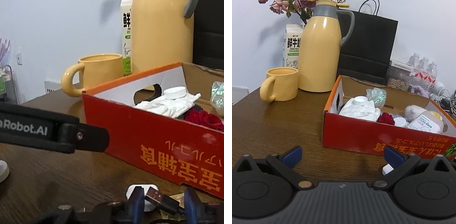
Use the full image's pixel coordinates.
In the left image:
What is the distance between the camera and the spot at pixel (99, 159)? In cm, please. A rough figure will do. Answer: 27 centimetres
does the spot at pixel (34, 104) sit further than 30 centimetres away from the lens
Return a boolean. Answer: true
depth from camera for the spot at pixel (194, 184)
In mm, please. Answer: 192 millimetres
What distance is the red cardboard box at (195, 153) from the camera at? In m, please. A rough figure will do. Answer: 0.18 metres
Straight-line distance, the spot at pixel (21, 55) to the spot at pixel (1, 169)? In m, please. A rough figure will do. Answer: 1.51 metres
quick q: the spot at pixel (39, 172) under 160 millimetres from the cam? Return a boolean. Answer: false
